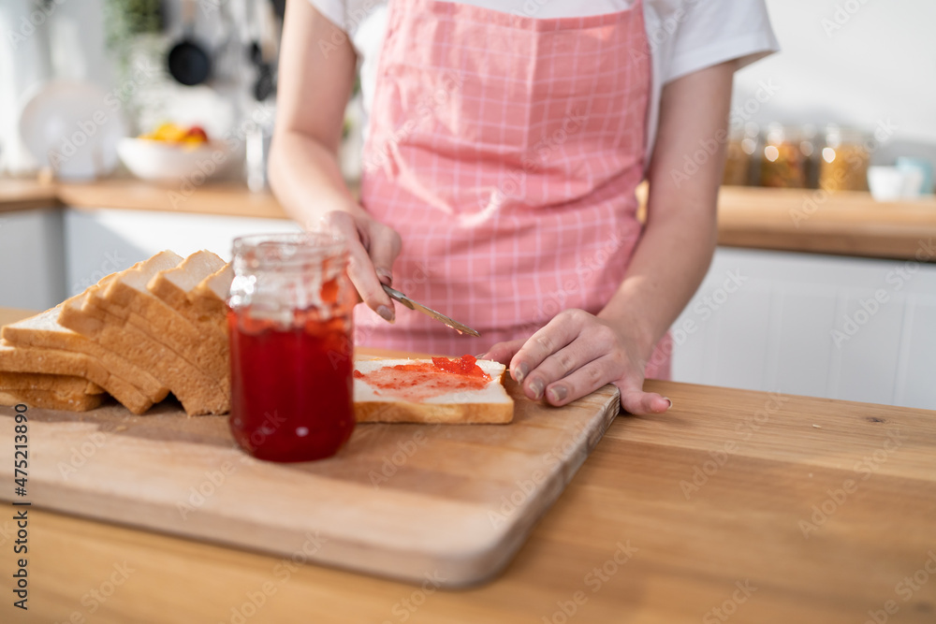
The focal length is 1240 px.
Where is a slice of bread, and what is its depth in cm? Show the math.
Position in the image: (147, 355)
Opposite edges: (65, 301), (229, 410)
Apparent size = √((229 − 65)² + (410 − 301)²) = 197 px
Actual size ≈ 14.6 cm
Depth = focal length × actual size / apparent size = 1240 × 14.6 / 197 = 91.9 cm
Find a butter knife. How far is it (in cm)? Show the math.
Position in the image: (429, 312)
Opposite edges: (381, 284), (478, 336)
Apparent size = √((478 − 381)² + (336 − 284)²) = 110 px
Actual size ≈ 8.6 cm
Depth = focal length × actual size / apparent size = 1240 × 8.6 / 110 = 96.9 cm
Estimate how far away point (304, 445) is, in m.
0.845
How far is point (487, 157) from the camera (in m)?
1.154
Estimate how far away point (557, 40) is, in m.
1.126
